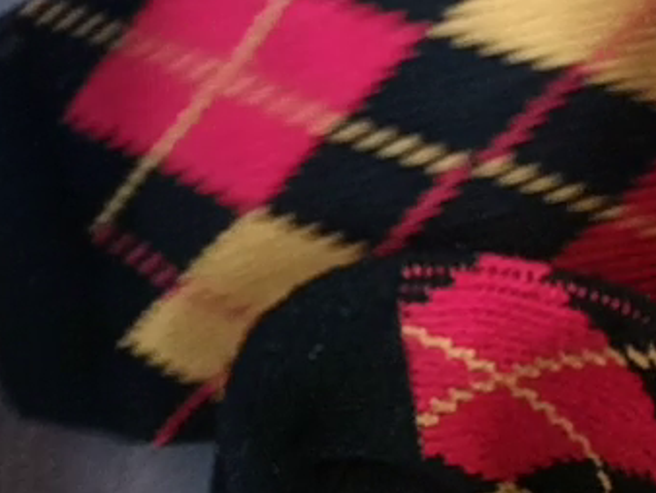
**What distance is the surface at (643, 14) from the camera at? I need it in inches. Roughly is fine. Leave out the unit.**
3

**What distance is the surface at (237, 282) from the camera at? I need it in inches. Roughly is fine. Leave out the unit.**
4

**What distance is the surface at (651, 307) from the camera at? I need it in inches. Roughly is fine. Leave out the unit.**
3

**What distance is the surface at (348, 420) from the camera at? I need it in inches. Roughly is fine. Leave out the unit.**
4

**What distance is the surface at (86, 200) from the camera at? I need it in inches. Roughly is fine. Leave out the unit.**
4

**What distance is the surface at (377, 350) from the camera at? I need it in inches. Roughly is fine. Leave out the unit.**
4

